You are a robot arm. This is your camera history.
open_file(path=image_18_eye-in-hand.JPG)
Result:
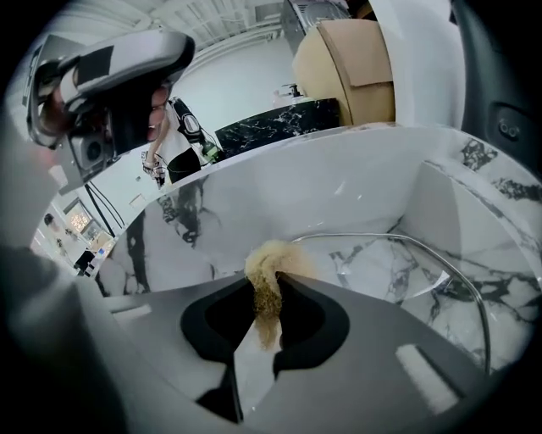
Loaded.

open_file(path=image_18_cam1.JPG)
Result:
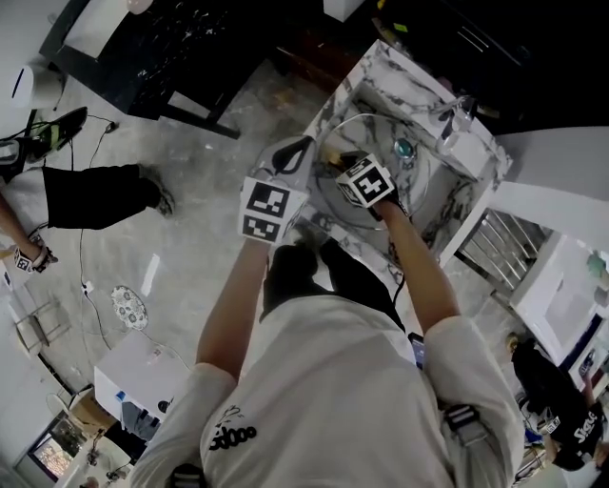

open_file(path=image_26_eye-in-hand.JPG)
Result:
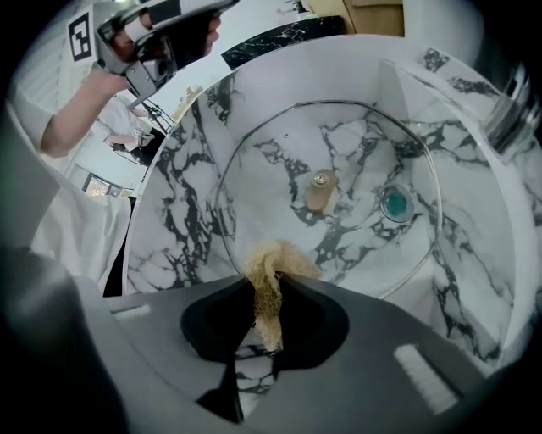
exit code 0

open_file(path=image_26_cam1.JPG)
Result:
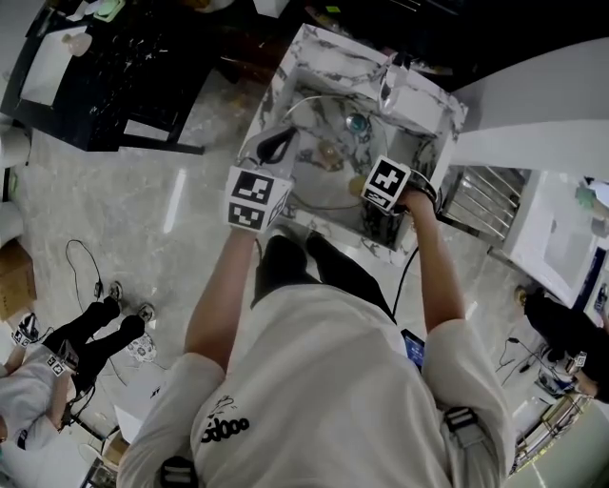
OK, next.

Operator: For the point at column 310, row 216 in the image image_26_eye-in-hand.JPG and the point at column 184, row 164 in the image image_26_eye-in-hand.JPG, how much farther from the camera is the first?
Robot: About 4.7 cm
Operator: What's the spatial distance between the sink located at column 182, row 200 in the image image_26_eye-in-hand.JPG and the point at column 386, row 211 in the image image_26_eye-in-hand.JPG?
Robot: About 27.9 cm
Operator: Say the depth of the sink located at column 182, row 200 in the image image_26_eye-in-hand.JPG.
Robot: About 14.0 cm
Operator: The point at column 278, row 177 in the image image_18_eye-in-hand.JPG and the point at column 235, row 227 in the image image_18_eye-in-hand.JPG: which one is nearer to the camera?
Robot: The point at column 278, row 177 in the image image_18_eye-in-hand.JPG
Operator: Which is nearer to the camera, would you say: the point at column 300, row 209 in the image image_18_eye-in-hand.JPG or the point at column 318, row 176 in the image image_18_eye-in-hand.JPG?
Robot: The point at column 318, row 176 in the image image_18_eye-in-hand.JPG
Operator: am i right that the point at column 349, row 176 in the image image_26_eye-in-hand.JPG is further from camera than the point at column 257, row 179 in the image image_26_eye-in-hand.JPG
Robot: No
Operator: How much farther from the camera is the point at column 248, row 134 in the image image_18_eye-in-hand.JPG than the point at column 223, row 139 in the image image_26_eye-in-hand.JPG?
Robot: 23.0 cm
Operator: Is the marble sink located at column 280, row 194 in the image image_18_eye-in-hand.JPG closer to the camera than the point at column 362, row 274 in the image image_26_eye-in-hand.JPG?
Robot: Yes
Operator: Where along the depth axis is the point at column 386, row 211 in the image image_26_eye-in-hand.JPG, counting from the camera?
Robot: About 14.9 cm
